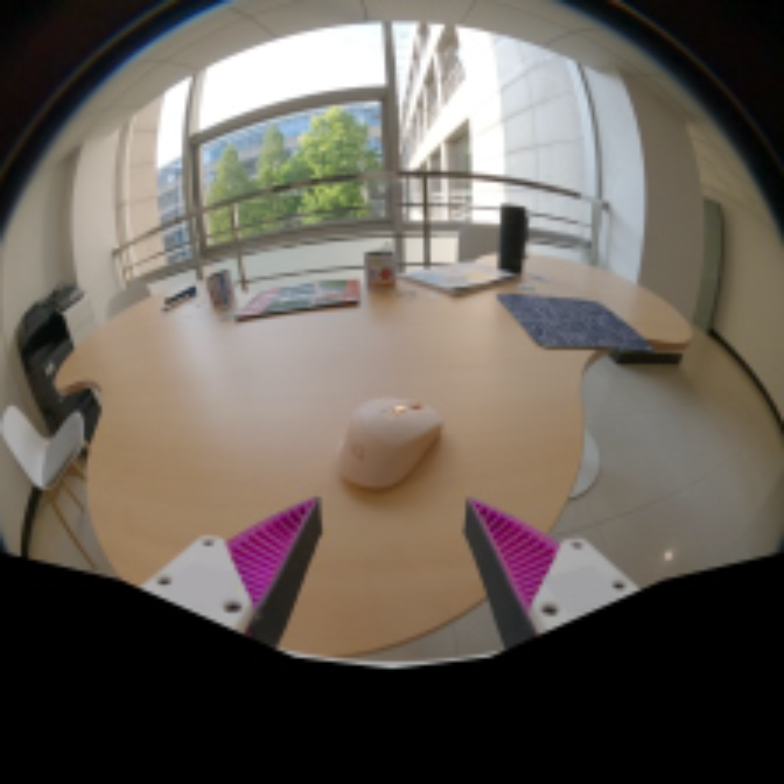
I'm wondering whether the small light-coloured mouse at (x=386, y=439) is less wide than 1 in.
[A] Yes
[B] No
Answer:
B
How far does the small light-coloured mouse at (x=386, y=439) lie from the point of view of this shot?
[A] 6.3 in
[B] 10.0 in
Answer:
B
